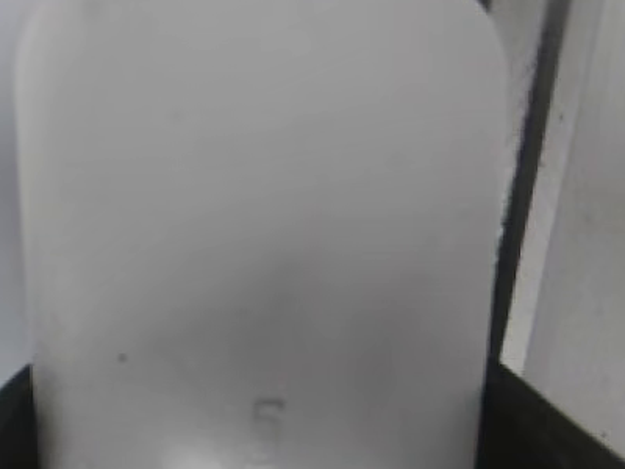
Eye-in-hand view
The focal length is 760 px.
distance from camera to the eraser at pixel (x=255, y=216) (centimetres)	10
camera range to the spot at pixel (x=85, y=436) (centimetres)	10
distance the eraser at pixel (x=255, y=216) to the spot at pixel (x=139, y=27) (centimetres)	3
